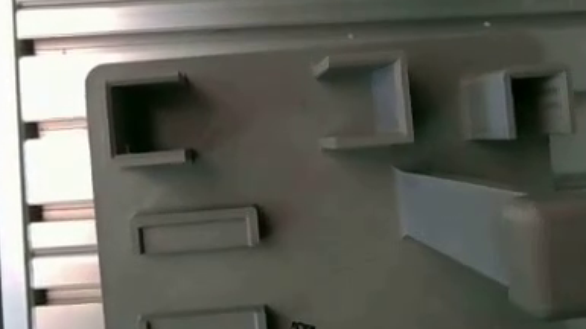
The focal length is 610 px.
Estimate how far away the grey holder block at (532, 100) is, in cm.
26.0
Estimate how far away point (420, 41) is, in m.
0.286
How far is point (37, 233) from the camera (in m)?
0.287
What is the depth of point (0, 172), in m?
0.287
